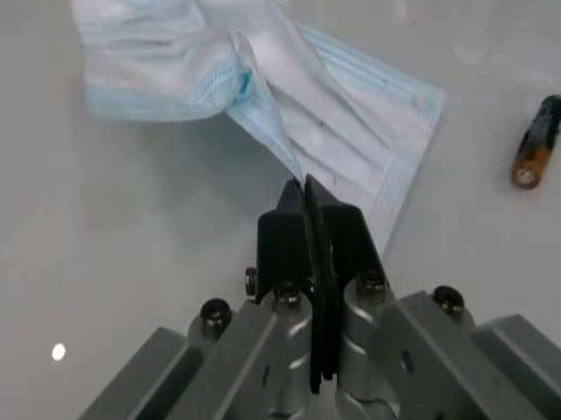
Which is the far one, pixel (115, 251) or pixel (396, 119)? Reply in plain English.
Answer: From the camera's viewpoint, the farther of pixel (115, 251) and pixel (396, 119) is pixel (396, 119).
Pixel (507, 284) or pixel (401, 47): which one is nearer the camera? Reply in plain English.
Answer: Out of pixel (507, 284) and pixel (401, 47), closest to the camera is pixel (507, 284).
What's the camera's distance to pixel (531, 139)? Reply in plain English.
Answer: The camera sees pixel (531, 139) at a depth of 5.3 in.
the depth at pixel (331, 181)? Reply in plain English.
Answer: The distance from the camera to pixel (331, 181) is 6.1 in.
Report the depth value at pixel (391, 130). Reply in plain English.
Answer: The depth of pixel (391, 130) is 6.3 in.
